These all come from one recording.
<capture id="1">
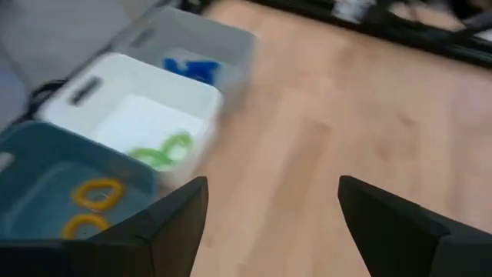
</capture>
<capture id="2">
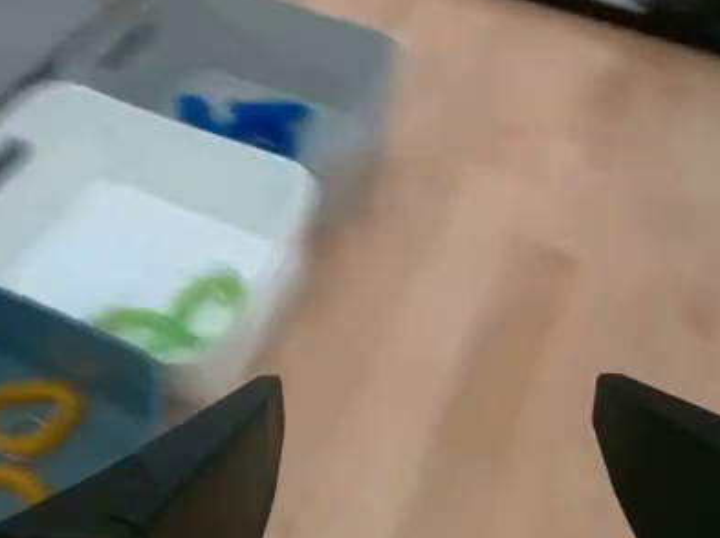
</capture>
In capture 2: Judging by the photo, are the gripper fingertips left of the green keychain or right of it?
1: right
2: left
1
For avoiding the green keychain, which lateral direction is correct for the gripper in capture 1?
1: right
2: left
1
